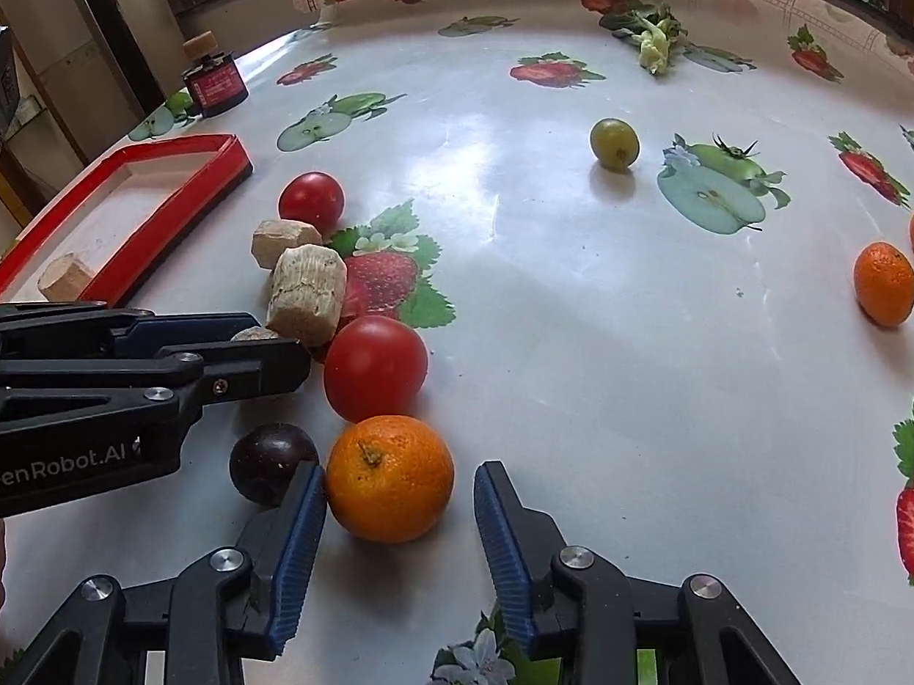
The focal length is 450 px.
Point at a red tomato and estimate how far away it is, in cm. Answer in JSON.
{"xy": [375, 364], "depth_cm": 13.2}
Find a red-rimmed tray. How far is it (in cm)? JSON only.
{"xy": [143, 198], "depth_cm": 31.0}
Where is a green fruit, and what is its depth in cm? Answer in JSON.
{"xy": [612, 138], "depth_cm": 18.4}
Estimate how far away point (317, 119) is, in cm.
31.3
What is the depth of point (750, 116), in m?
0.21
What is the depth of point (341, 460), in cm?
11.4
